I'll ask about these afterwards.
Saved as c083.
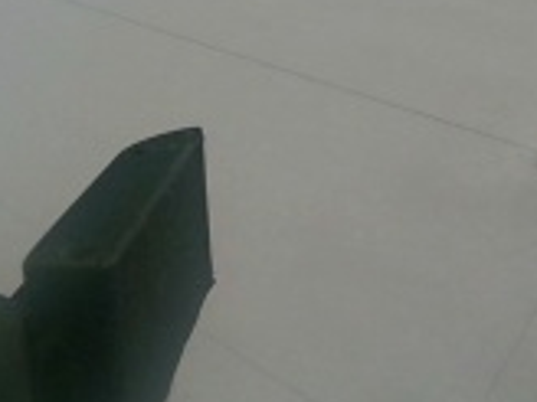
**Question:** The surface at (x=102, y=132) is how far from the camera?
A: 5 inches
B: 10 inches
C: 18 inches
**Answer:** B

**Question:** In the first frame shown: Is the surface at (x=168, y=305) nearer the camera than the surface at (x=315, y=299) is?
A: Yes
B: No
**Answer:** A

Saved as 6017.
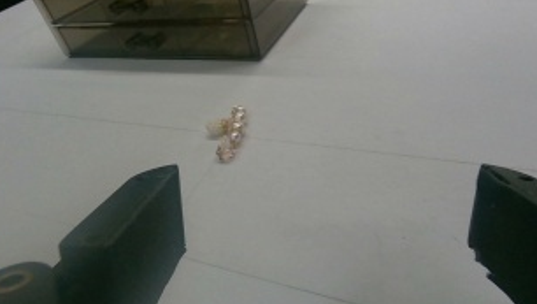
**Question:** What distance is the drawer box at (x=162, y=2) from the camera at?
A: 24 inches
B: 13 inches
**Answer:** B

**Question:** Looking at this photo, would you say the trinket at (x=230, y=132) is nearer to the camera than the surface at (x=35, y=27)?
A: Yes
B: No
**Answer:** A

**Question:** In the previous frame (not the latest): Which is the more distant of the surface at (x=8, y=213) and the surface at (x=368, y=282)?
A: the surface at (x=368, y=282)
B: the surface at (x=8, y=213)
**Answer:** B

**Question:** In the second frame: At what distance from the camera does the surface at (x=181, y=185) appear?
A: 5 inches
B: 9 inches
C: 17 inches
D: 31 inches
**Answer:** B

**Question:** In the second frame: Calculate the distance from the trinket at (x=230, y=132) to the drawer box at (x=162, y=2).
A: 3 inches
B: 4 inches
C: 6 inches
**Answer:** C

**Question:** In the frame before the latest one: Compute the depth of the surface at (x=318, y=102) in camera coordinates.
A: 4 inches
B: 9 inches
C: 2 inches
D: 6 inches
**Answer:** B

